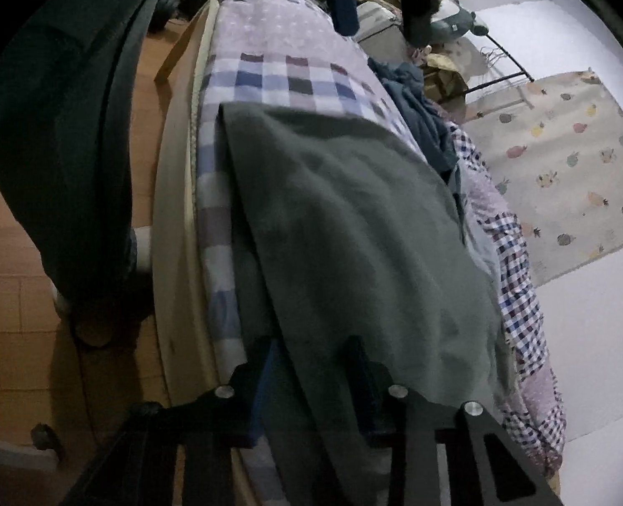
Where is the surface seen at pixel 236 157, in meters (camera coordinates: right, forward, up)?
(-0.046, 0.149, 0.061)

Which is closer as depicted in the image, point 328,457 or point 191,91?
point 328,457

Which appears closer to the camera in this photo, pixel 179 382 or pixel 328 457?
pixel 328 457

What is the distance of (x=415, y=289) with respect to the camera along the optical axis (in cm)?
13.8

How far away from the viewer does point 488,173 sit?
3.587ft

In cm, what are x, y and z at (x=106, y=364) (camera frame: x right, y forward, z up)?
(-47.5, 40.5, -24.1)

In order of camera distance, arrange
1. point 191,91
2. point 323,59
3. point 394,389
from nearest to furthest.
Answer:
point 394,389 < point 191,91 < point 323,59

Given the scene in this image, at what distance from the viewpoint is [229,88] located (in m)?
0.182

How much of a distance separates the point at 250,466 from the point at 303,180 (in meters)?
0.165

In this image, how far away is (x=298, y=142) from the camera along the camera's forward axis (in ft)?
0.528

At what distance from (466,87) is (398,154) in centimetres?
158.9

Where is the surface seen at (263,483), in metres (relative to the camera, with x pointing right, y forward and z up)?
(-0.028, 0.098, -0.128)

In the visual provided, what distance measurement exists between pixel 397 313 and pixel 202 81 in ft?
0.819

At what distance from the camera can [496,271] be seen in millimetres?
554

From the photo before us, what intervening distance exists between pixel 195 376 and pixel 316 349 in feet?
0.250

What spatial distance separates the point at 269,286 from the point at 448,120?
3.755 feet

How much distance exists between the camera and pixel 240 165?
0.485 feet

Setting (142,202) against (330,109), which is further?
(142,202)

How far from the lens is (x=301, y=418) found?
0.110m

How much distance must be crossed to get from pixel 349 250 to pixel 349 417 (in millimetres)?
84

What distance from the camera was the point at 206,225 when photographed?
139 millimetres

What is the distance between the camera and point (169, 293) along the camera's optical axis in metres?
0.159

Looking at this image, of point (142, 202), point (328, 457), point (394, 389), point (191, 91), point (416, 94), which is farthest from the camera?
point (142, 202)
